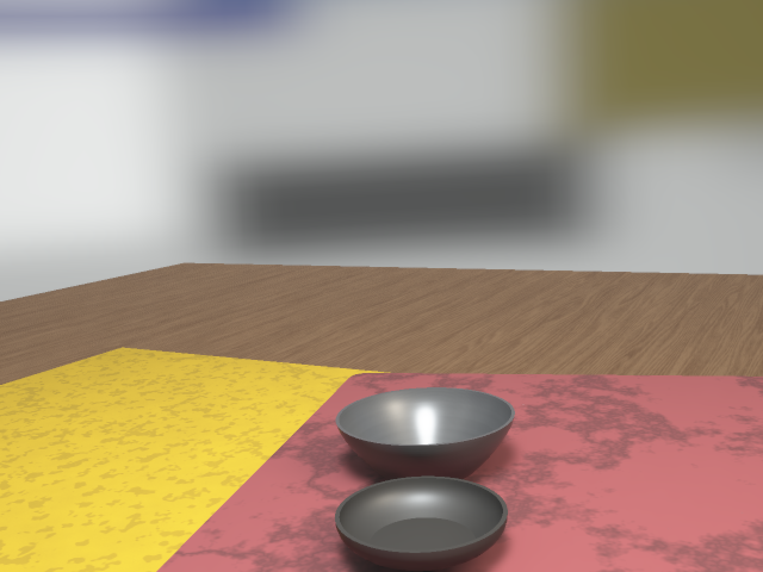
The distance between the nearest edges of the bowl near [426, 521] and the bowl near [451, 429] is 1.6 cm.
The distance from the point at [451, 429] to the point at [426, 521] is 12.8 cm.
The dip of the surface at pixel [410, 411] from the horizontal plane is 56 degrees.
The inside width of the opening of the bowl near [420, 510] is 8.3 cm.
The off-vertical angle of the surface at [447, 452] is 24 degrees.
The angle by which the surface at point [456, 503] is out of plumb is 48 degrees.
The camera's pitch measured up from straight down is 81 degrees.
